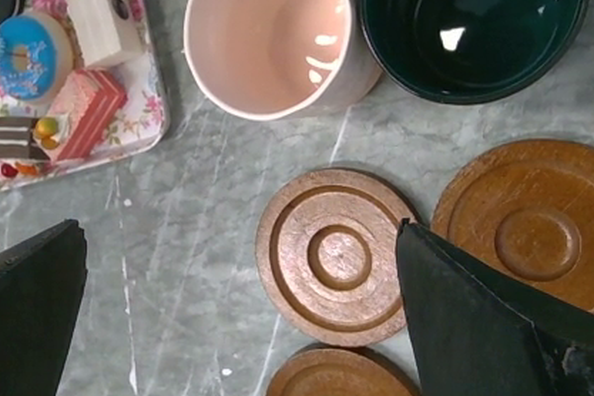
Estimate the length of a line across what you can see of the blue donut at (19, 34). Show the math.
True size ≈ 6.2 cm
Edge pixels: (5, 22), (42, 96)
Size in pixels = √((42 − 5)² + (96 − 22)²) = 83 px
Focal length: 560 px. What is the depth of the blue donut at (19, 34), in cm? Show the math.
Distance = focal length × true size ÷ size in pixels = 560 × 6.2 ÷ 83 = 41.8 cm
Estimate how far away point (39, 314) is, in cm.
11.7
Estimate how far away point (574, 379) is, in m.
0.063
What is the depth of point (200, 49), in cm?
28.6
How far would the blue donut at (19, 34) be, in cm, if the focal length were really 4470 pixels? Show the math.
Distance = focal length × true size ÷ size in pixels = 4470 × 6.2 ÷ 83 = 333.9 cm
